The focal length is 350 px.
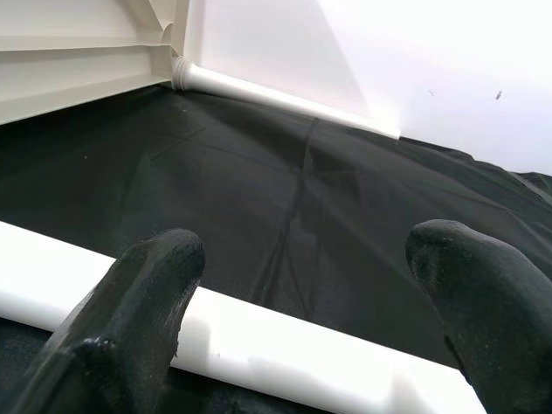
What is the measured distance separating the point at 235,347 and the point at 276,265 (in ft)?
0.24

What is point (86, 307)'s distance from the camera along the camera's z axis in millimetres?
64

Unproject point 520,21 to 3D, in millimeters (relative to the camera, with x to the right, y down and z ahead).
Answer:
(364, -277, 522)

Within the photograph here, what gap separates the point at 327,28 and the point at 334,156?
0.951 feet

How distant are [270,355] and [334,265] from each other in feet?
0.29

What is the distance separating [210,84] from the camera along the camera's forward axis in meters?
0.60

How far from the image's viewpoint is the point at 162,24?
1.589 feet

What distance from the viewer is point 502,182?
478 mm

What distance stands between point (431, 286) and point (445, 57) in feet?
1.91

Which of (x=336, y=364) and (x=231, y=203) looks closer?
(x=336, y=364)

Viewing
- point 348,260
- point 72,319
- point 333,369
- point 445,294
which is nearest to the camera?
point 72,319

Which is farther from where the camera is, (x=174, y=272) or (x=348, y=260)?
(x=348, y=260)

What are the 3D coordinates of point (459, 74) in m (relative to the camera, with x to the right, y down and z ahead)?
(0.297, -0.214, 0.566)

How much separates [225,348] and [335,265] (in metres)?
0.10

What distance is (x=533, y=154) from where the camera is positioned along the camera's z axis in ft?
1.93

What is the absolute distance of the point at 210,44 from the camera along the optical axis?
612 mm

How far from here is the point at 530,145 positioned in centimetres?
58.5

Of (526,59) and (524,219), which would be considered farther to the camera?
(526,59)

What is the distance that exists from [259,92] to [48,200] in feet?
1.50

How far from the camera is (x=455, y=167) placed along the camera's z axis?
48.0cm

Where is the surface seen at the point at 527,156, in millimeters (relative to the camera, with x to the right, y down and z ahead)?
(426, -85, 592)

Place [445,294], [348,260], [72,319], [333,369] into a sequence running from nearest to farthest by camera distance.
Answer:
[72,319], [445,294], [333,369], [348,260]

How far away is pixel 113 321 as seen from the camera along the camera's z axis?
60mm
